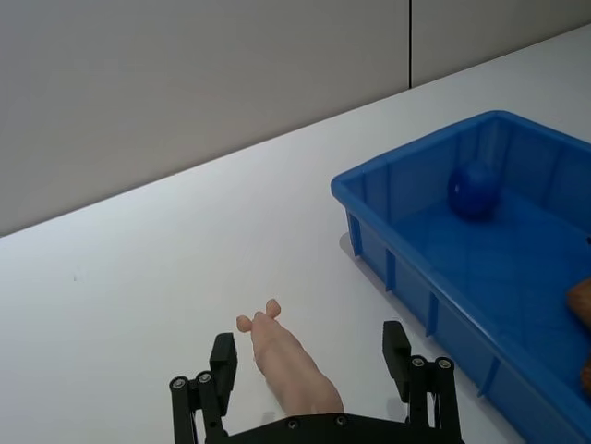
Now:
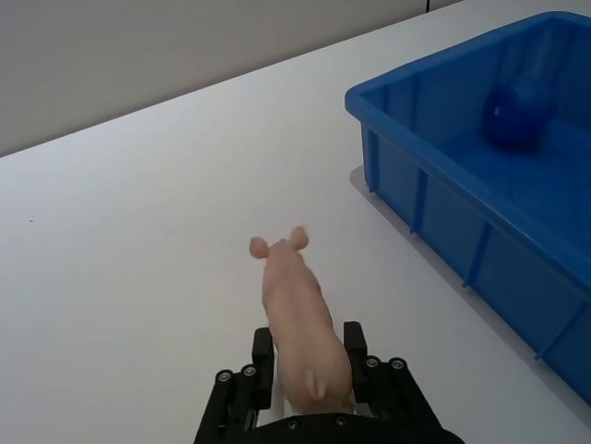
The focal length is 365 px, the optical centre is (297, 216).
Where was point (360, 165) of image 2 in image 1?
[347, 232]
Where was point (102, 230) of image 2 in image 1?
[133, 287]
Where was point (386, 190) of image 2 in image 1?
[367, 255]
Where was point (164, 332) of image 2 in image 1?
[187, 374]
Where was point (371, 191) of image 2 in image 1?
[356, 254]
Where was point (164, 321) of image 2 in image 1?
[187, 365]
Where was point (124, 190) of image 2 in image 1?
[150, 251]
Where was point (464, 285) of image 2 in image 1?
[427, 335]
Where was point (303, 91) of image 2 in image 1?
[301, 162]
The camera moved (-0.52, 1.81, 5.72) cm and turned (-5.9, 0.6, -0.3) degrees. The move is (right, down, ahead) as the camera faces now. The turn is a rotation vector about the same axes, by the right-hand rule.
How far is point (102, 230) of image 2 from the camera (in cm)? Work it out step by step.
In image 1: (133, 287)
Lens distortion: small
With the camera's turn undone = (133, 287) rotated by (5.9, -0.6, 0.3) degrees = (131, 248)
Parallax in x = 131 - 102 = 29 px
Pixels from centre = 131 - 297 = -166 px
Depth = (focal length · move right - pixels from centre · move ahead) / parallax = (365 · (-0.52) - (-166) · 5.72) / 29 = (-189.8 - (-949.52)) / 29 = 759.72 / 29 = 26.2 cm
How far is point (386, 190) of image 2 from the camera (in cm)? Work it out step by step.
In image 1: (367, 255)
Lens distortion: small
With the camera's turn undone = (367, 255) rotated by (5.9, -0.6, 0.3) degrees = (363, 218)
Parallax in y = 218 - 190 = 28 px
Pixels from centre = 218 - 216 = 2 px
Depth = (focal length · move down - pixels from centre · move ahead) / parallax = (365 · 1.81 - 2 · 5.72) / 28 = (660.65 - 11.44) / 28 = 649.21 / 28 = 23.2 cm
